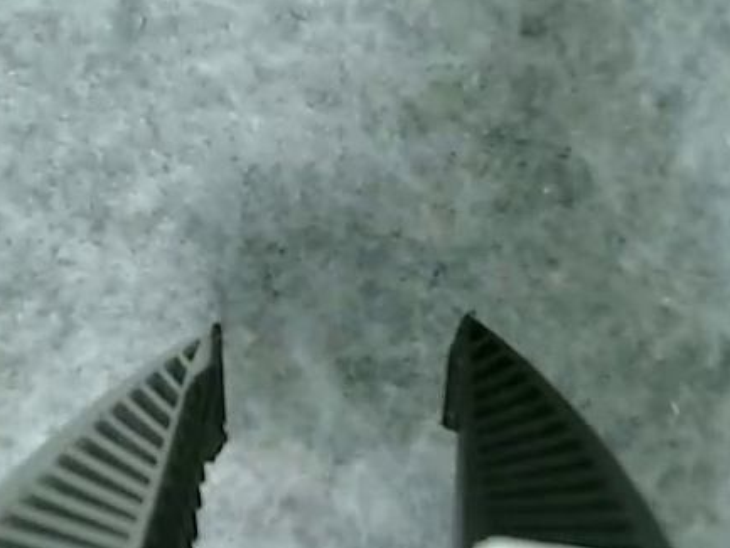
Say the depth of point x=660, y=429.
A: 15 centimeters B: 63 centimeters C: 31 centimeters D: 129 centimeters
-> A
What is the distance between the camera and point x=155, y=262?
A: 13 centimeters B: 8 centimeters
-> A
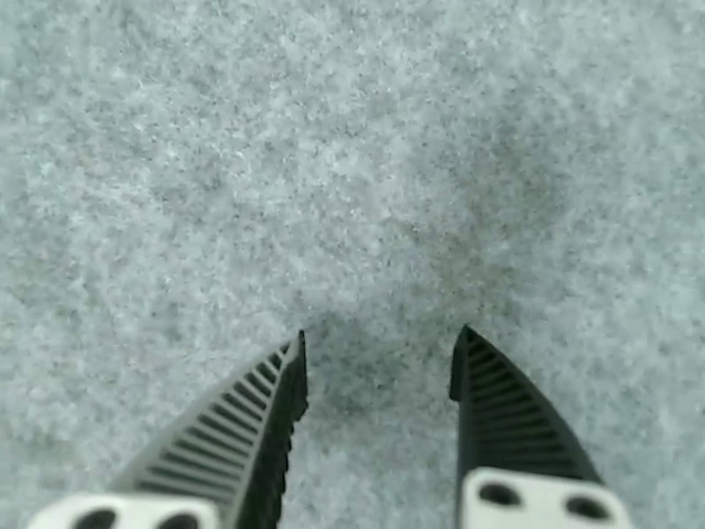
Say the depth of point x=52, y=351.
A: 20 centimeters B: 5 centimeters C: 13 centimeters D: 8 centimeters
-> C
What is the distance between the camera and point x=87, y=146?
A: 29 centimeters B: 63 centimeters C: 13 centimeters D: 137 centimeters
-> C
